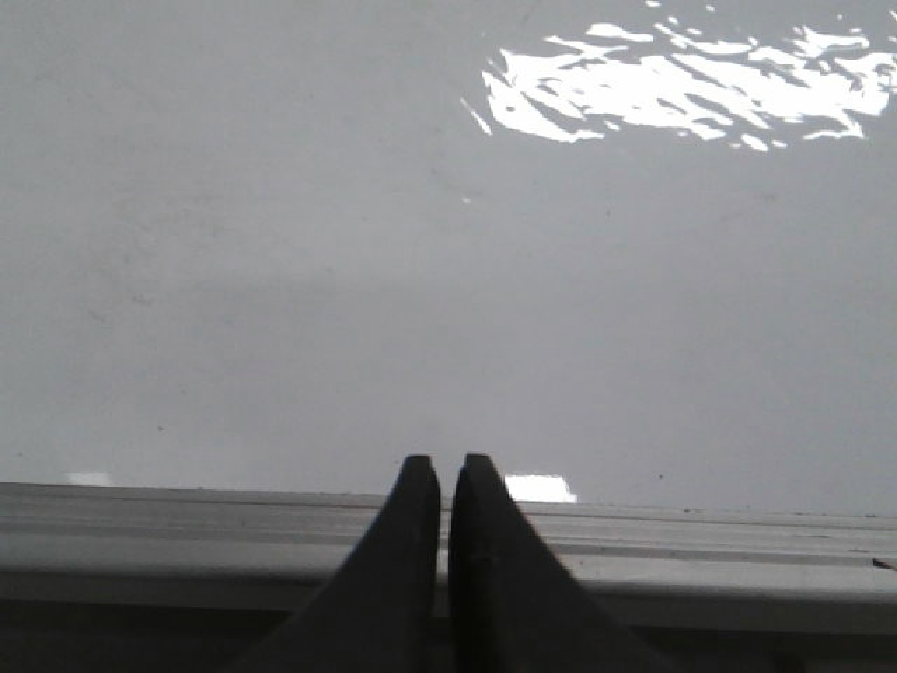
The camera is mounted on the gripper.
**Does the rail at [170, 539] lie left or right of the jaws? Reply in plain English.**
I'd say left.

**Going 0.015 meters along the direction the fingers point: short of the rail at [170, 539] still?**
yes

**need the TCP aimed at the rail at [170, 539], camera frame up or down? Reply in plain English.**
Down, in the camera frame.

